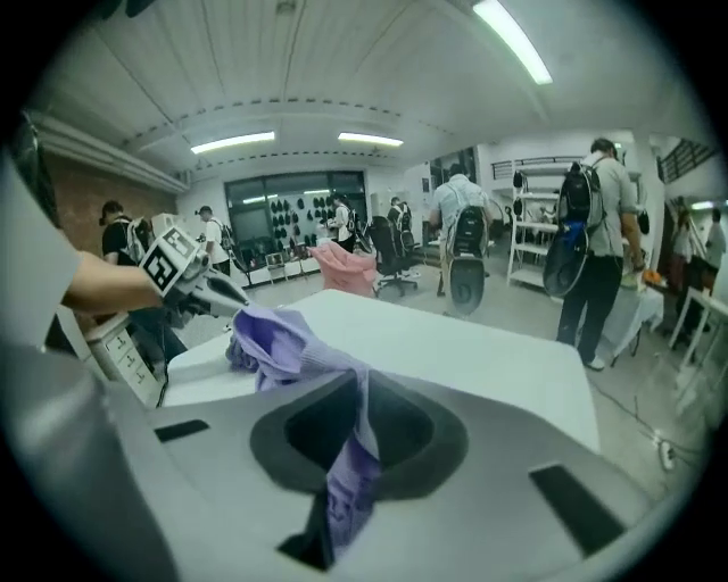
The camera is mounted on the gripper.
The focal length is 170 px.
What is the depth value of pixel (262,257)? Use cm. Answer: 381.6 cm
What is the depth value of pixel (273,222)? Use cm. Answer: 373.8 cm
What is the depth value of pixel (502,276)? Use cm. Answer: 266.6 cm
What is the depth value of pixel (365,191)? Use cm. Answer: 430.4 cm
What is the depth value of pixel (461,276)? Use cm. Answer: 128.4 cm
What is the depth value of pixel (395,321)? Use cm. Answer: 43.5 cm
